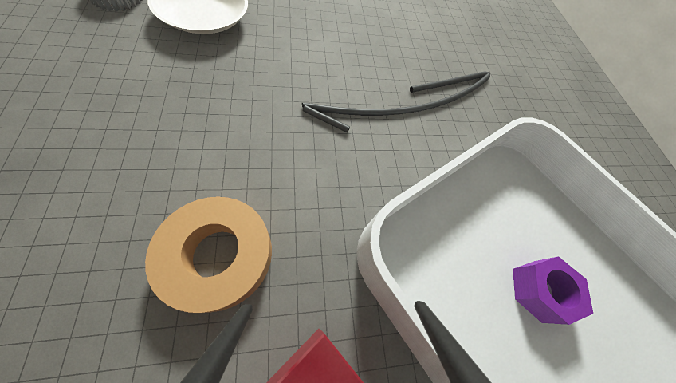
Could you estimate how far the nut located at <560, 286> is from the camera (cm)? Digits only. 18.3
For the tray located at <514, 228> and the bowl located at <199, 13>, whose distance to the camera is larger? bowl
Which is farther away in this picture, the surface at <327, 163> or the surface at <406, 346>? surface at <327, 163>
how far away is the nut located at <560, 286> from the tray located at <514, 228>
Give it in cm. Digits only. 4.9
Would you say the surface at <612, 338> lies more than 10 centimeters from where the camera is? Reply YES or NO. YES
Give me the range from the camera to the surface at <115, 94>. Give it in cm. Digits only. 20.7
